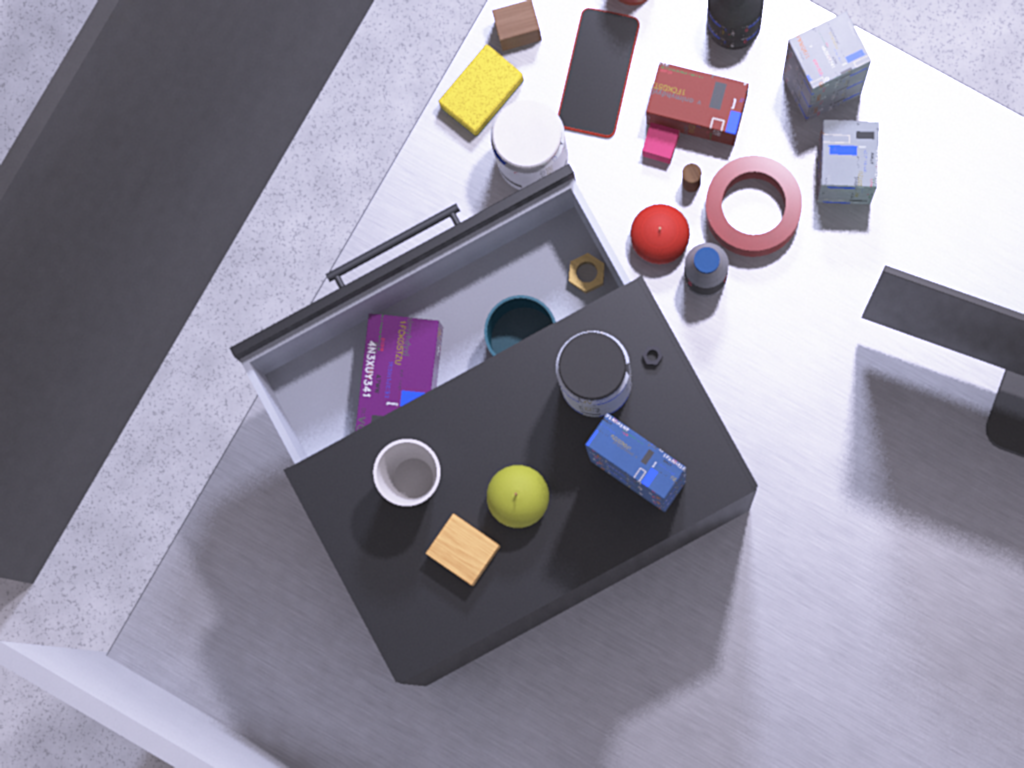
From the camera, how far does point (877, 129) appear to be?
3.350 metres

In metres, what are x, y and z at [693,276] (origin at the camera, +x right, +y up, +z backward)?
(0.212, 0.126, -3.366)

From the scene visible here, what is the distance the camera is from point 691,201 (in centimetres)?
347.1

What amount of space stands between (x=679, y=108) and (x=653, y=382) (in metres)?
0.436

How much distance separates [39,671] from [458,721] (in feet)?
2.105

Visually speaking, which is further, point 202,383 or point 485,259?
point 202,383

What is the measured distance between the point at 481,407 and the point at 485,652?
38.8 cm

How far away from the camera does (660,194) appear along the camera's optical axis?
3.474 meters

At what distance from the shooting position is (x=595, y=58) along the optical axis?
348.9 cm

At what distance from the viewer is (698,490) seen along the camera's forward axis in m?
3.106

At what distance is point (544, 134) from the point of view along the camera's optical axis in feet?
10.957

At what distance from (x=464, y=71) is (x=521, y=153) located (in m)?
0.184

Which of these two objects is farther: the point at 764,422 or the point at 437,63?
the point at 437,63

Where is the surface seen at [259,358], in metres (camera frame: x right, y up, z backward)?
(-0.280, 0.028, -3.196)

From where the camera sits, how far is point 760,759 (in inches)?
133.54

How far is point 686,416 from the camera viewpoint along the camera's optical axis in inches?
122.67

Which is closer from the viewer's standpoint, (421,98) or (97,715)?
(97,715)
